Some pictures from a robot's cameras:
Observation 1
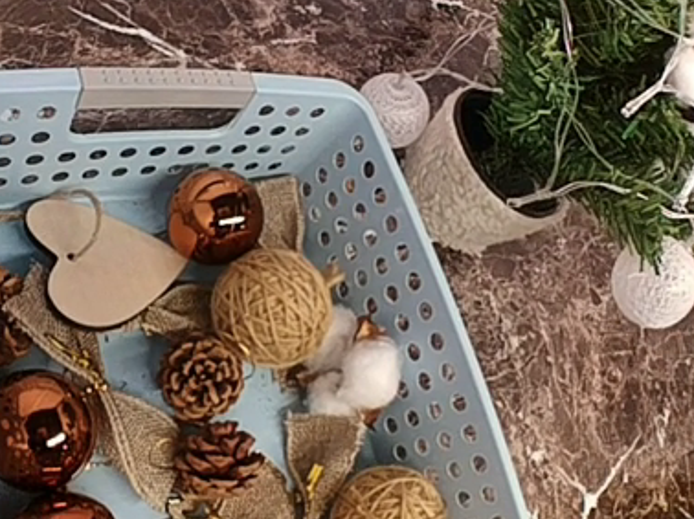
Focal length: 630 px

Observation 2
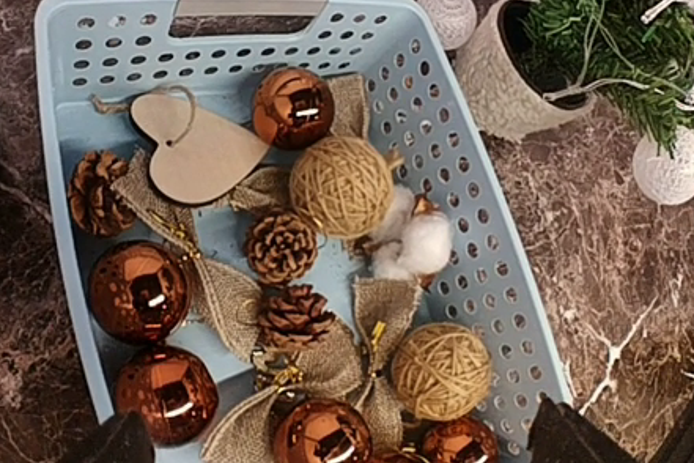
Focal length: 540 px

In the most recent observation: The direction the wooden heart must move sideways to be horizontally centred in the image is right.
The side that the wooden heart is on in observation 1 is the left.
